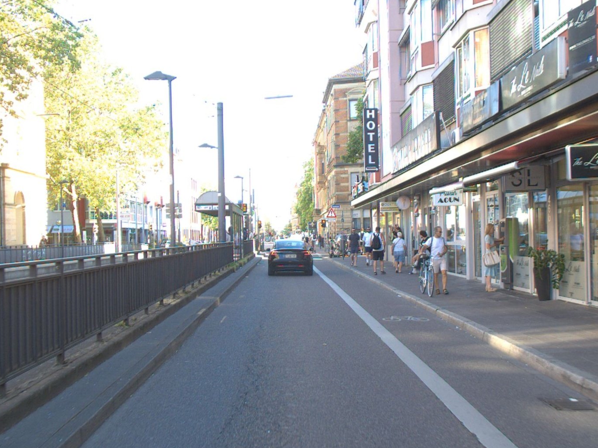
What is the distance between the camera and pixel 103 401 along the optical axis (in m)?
6.02

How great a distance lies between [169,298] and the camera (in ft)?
42.4

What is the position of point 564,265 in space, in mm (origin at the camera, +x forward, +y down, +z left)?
(14122, 797, -5309)

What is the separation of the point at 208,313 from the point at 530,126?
7.01 meters

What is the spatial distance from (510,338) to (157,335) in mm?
4959

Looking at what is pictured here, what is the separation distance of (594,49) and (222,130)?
1922 cm

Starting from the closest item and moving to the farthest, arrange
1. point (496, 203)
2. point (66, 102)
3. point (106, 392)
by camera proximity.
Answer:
point (106, 392) < point (496, 203) < point (66, 102)

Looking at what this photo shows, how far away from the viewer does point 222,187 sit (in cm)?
2821

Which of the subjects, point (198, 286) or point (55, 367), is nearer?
point (55, 367)

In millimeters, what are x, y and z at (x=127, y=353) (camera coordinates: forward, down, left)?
(8391, 1472, 2047)

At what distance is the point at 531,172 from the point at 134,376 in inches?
400

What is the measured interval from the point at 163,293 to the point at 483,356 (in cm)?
567

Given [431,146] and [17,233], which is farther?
[17,233]

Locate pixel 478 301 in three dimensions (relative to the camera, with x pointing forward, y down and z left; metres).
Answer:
(15.13, 1.59, -3.85)

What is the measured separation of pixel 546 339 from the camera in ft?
32.0

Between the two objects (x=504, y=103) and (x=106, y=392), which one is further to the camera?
(x=504, y=103)

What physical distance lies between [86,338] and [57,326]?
0.93m

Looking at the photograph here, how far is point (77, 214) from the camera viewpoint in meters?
64.1

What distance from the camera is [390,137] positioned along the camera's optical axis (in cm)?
3251

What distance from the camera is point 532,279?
1603 centimetres

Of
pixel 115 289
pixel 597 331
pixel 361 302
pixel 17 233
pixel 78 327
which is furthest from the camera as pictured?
pixel 17 233

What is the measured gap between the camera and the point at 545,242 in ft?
48.0

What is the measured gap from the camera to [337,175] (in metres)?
74.0
